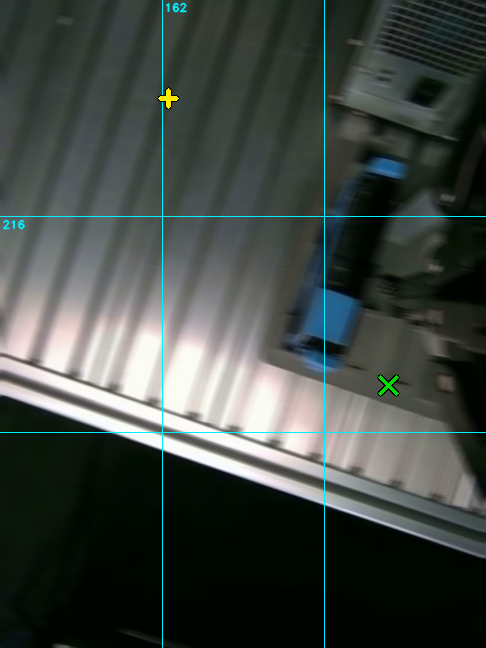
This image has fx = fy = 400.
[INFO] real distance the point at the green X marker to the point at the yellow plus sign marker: 0.335 m.
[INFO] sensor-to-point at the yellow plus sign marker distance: 0.374 m.
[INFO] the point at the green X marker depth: 0.360 m.
